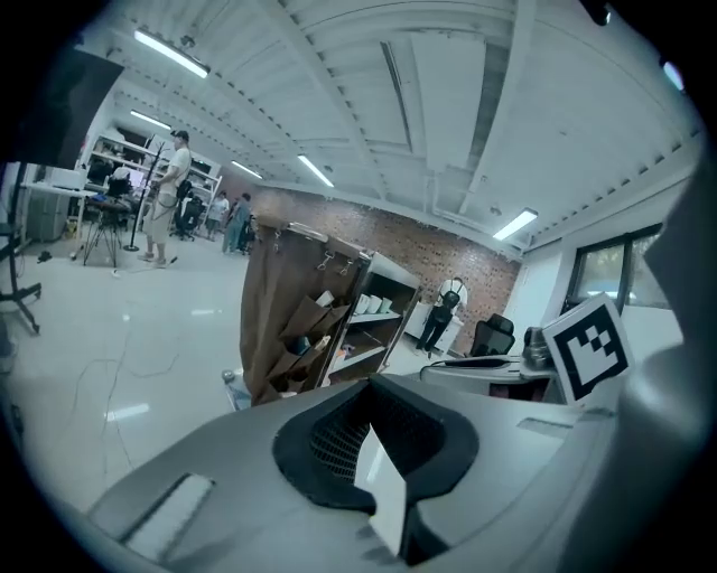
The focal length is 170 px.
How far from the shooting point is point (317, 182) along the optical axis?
4.094 metres

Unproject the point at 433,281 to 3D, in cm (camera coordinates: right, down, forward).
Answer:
(150.0, -13.6, 337.8)

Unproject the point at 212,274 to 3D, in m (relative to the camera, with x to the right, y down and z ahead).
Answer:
(-2.249, -0.200, 2.069)

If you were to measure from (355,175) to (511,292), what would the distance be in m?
4.207

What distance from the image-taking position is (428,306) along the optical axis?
2972 mm

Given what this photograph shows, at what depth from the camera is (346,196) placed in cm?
392.0

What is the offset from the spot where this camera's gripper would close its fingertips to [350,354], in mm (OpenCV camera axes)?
(-76, 351, 878)

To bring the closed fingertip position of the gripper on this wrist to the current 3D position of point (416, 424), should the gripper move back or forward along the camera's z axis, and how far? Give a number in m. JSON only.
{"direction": "back", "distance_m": 0.049}

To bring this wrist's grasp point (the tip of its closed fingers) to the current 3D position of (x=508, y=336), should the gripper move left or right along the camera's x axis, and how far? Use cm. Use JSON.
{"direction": "right", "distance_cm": 169.4}

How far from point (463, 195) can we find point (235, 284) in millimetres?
3918

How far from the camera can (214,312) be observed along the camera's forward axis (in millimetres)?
1390

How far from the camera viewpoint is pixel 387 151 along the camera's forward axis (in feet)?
7.316

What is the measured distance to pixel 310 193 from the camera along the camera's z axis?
425.3 cm

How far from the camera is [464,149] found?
1262mm

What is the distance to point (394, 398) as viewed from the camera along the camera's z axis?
0.251 ft

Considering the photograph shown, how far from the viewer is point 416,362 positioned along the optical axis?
90.34 inches

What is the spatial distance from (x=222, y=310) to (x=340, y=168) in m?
3.464

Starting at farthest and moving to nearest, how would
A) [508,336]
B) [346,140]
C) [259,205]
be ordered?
1. [259,205]
2. [346,140]
3. [508,336]

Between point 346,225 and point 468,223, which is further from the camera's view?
point 346,225

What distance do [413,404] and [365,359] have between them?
4.709ft

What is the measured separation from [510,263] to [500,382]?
427.1cm

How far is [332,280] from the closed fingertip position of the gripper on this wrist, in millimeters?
460

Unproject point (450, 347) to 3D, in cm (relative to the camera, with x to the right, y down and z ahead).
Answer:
(190.4, 126.9, 324.2)

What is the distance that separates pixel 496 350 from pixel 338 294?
2.007 meters

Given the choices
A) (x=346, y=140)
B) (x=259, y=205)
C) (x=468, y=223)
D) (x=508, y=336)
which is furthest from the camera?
(x=259, y=205)

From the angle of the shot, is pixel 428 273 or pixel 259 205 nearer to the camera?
pixel 428 273

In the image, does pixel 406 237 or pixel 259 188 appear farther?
pixel 259 188
